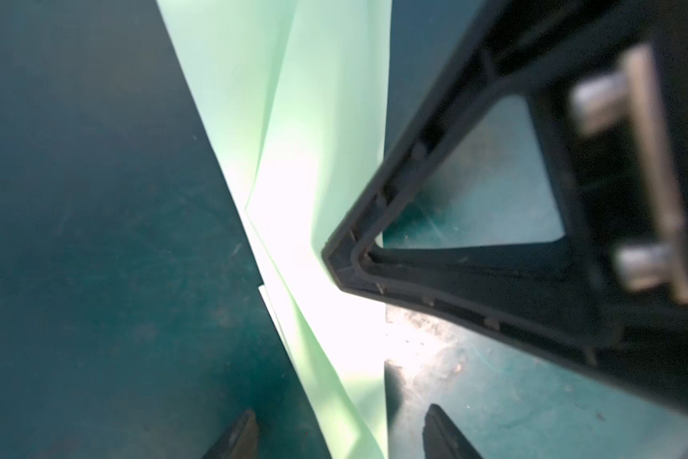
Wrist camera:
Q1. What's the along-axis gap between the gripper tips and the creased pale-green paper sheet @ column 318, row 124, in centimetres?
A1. Still 4.6cm.

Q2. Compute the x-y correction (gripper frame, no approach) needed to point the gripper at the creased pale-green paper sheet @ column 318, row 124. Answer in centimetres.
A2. You'd move 0.7cm left and 8.2cm up.

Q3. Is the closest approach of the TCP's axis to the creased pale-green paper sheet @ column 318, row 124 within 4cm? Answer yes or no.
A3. no

